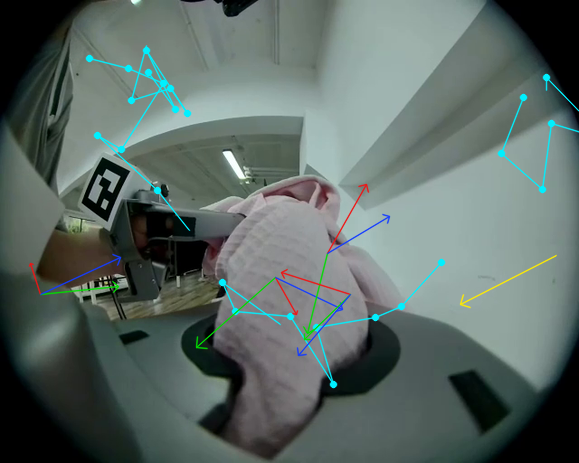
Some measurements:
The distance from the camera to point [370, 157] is 460 millimeters.
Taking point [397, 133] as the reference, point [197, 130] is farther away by 640 millimeters.
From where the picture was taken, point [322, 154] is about 750 millimeters away.
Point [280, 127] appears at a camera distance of 1015 millimeters.
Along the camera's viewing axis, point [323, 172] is 735 millimeters out.
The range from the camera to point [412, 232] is 394 millimeters.
